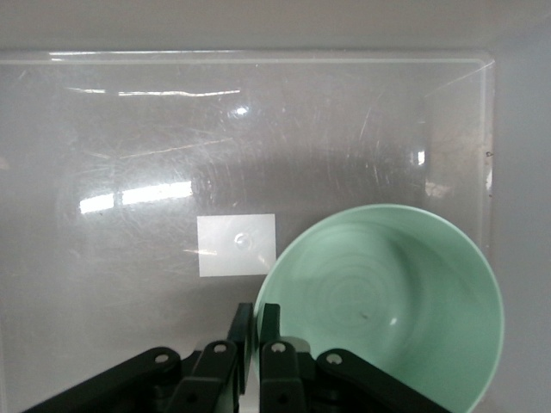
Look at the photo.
Give an estimate of the distance between the spot at pixel 287,305 and the spot at pixel 116,343. (Unit: centimetres)
About 10.4 centimetres apart.
Point to the bowl, then give the depth in centimetres.
396,301, 20.3 centimetres
what's the real distance the spot at pixel 21,217 to the spot at pixel 153,354
(Unit: centimetres)
~13.7 centimetres
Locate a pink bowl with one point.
There isn't a pink bowl in this view.
